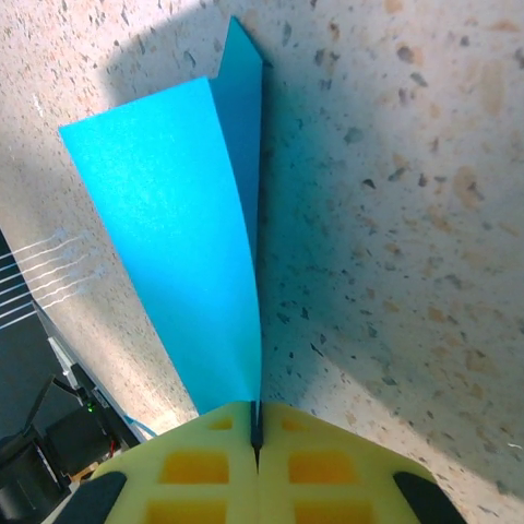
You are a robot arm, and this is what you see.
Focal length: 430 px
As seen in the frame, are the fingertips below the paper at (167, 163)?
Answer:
Yes
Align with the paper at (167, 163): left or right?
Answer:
Left
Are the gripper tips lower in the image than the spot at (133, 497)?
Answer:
No
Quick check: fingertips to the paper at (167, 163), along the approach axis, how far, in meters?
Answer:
0.028 m
